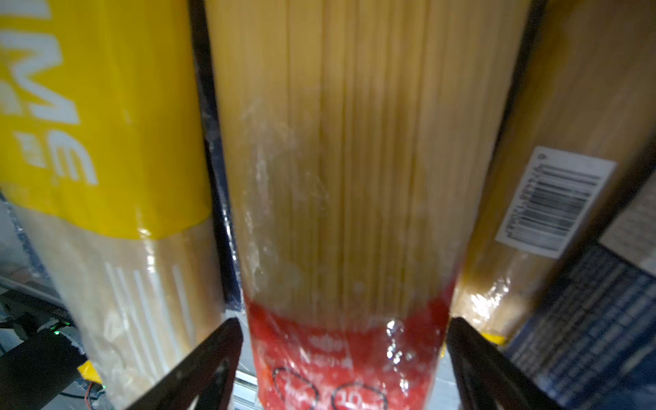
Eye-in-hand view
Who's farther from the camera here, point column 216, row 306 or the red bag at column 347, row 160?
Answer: Point column 216, row 306.
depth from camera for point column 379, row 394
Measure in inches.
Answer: 3.2 in.
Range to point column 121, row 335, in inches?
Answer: 3.4 in.
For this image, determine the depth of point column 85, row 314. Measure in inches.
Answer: 3.5 in.
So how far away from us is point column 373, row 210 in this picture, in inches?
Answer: 2.4 in.
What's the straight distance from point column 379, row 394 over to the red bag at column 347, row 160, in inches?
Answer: 3.1 in.
